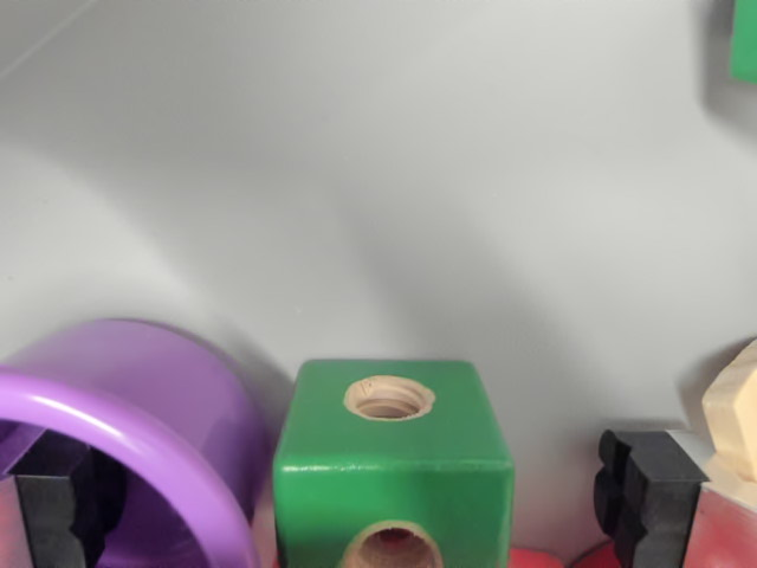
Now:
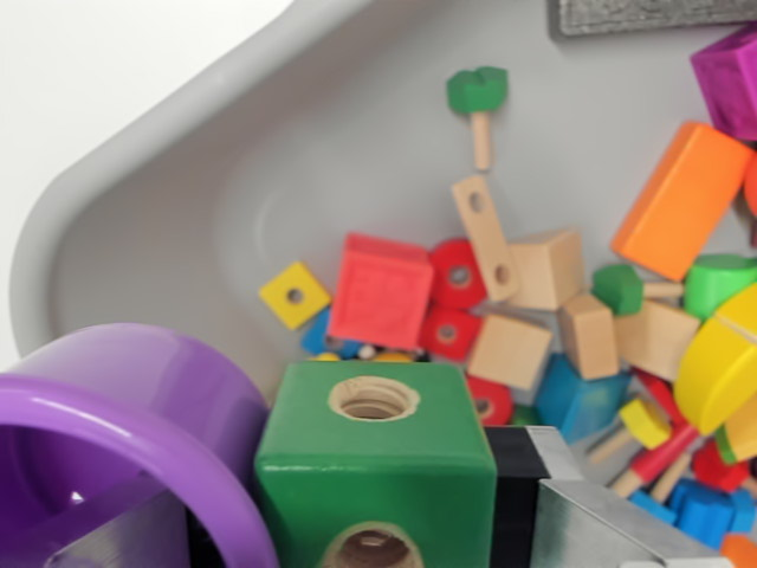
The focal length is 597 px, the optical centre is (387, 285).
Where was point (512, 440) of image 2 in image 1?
on the gripper
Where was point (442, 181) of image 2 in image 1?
[641, 356]
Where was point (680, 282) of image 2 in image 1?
out of view
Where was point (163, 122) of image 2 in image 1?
out of view
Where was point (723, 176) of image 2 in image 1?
out of view
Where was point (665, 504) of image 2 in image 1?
out of view
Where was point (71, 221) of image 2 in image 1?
out of view
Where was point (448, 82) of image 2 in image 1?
out of view
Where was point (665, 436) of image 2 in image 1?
out of view
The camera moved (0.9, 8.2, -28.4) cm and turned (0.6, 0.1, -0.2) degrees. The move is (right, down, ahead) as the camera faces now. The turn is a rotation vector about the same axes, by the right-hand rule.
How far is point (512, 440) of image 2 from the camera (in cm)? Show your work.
In image 1: it moves with the camera, so can't triangulate
Depth ≈ 9.9 cm
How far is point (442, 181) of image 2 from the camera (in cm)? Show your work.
In image 1: (641, 356)
Lens distortion: small
Corrected for the turn = (641, 356) rotated by (-0.6, -0.1, 0.2) degrees = (640, 363)
Parallax in x = 640 - 442 = 198 px
Pixels from centre = 640 - 387 = 253 px
Depth = (focal length × move right - pixels from centre × move ahead) / parallax = (597 × 0.9 - 253 × (-28.4)) / 198 = (537.3 - (-7185.2)) / 198 = 7722.5 / 198 = 39.0 cm
